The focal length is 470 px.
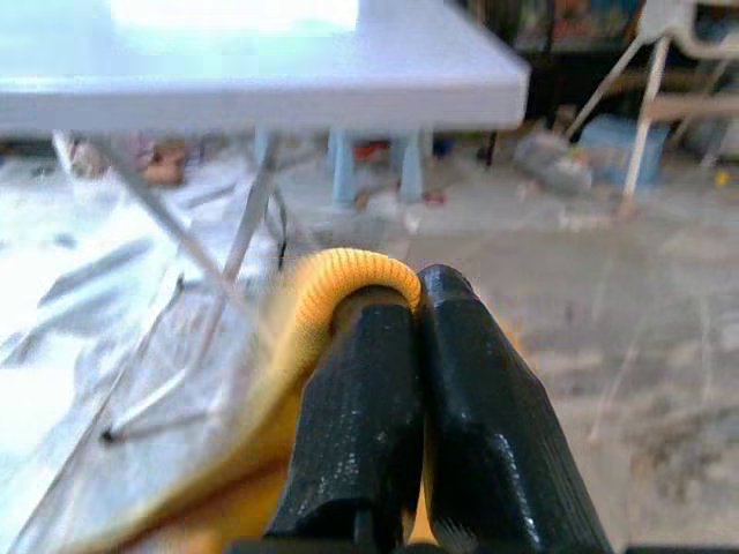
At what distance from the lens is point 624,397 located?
3.285 ft

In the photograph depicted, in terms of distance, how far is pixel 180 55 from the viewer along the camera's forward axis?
48.6cm

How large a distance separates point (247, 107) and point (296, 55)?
0.319ft

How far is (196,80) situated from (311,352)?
16.05 inches

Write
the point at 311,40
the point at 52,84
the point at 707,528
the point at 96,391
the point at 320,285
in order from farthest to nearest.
the point at 96,391 → the point at 707,528 → the point at 311,40 → the point at 52,84 → the point at 320,285

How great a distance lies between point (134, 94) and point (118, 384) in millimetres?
827

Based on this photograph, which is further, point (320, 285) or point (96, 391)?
point (96, 391)

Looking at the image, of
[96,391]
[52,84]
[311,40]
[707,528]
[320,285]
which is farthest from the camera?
[96,391]

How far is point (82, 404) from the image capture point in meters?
1.005

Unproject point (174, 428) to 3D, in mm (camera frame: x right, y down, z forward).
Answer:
(-395, 320, 956)

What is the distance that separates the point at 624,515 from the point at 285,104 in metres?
0.871

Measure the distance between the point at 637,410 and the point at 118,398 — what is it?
3.646ft

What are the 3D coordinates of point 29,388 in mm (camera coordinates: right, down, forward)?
(-755, 259, 1043)

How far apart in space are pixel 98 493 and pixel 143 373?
0.276m

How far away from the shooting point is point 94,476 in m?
0.882

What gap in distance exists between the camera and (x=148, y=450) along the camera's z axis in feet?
3.020

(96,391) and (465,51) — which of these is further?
(96,391)

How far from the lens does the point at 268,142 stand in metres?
0.691

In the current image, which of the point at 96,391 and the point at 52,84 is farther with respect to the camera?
the point at 96,391

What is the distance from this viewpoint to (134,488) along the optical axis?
0.862 meters

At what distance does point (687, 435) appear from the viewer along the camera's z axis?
0.933m

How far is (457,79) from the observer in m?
0.419

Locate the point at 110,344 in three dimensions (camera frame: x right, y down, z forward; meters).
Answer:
(-0.630, 0.176, 1.143)
